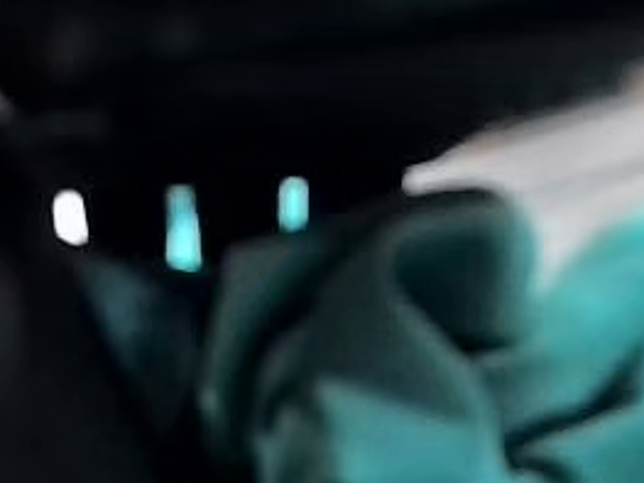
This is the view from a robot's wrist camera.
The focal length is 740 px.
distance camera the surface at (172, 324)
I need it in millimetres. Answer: I'd estimate 78 millimetres.
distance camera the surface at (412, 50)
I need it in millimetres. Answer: I'd estimate 64 millimetres.
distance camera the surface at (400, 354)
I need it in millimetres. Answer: I'd estimate 79 millimetres.
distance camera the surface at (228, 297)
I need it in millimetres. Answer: I'd estimate 77 millimetres.
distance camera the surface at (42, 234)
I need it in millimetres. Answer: I'd estimate 61 millimetres.
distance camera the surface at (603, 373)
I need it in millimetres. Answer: I'd estimate 99 millimetres.
